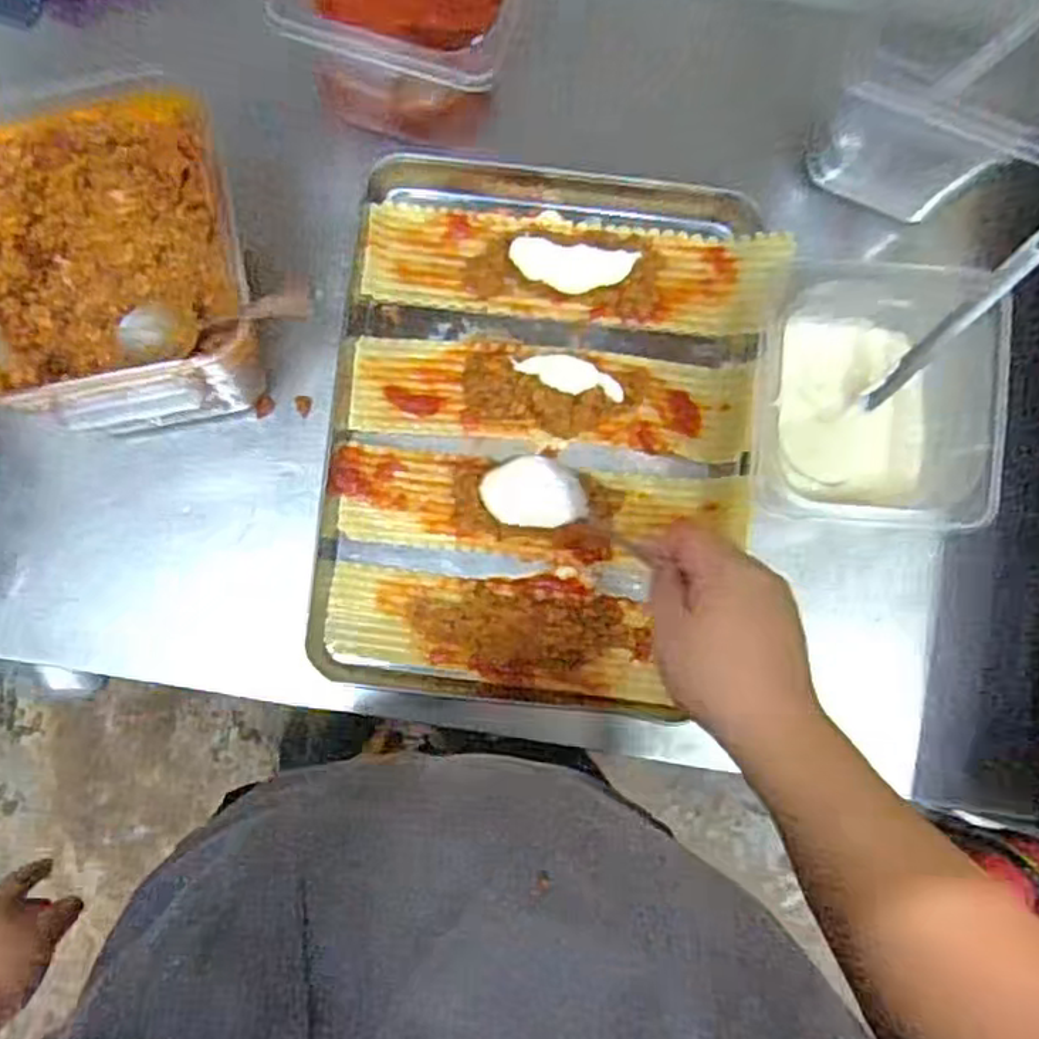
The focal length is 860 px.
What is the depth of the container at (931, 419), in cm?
61.3
